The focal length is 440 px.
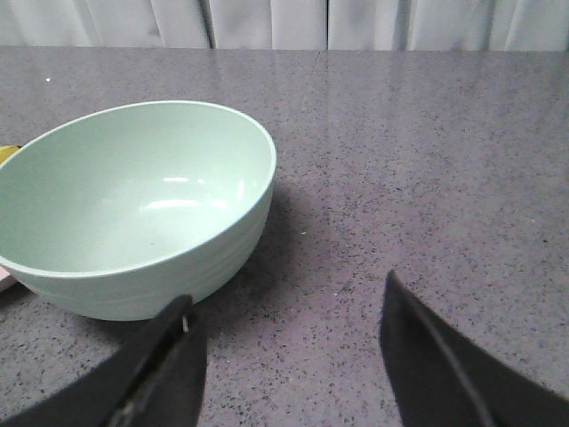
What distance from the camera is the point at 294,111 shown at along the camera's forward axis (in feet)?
1.83

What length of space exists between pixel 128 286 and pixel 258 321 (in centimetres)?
10.9

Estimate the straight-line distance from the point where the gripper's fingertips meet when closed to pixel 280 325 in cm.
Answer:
20.2

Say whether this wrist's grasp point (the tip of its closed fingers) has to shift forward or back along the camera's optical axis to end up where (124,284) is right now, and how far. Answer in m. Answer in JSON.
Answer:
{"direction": "forward", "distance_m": 0.119}

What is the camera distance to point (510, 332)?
29.5cm

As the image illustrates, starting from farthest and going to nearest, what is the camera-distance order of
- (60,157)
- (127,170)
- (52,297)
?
(127,170)
(60,157)
(52,297)

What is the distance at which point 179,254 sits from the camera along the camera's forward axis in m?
0.23

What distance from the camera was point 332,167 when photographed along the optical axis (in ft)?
1.50

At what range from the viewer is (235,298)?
0.33 metres

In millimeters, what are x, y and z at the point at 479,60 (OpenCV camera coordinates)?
(287, -208, 641)

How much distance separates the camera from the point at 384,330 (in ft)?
0.37

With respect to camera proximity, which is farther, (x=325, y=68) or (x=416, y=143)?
(x=325, y=68)

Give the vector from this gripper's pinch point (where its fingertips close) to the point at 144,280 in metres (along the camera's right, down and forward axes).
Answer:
(-0.077, 0.010, 0.121)

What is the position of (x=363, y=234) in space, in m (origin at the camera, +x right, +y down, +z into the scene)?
(0.070, 0.027, 0.377)

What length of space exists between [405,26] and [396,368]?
67.9 cm

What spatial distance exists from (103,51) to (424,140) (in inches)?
22.89

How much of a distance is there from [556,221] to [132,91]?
1.794ft

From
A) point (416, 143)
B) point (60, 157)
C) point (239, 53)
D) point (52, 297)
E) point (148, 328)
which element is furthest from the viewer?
point (239, 53)

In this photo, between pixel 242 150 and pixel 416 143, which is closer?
pixel 242 150

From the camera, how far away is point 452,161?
0.45 meters

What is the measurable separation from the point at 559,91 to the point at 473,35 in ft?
0.54

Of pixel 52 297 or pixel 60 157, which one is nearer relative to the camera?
pixel 52 297

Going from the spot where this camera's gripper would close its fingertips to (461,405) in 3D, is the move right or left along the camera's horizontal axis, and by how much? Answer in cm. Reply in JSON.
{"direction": "right", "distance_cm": 2.5}

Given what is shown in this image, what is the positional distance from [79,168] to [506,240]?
1.171 ft

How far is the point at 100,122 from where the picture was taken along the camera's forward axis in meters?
0.37

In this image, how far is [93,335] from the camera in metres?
0.32

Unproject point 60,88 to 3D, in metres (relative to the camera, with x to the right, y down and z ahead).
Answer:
(-0.329, -0.170, 0.656)
